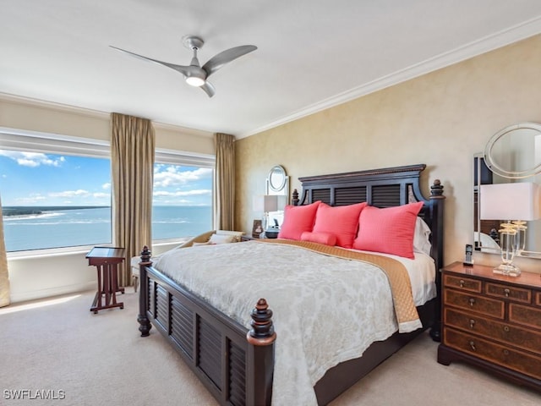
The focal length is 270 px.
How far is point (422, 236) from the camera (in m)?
2.686
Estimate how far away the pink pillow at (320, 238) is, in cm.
300.4
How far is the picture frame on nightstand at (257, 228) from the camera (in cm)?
468.0
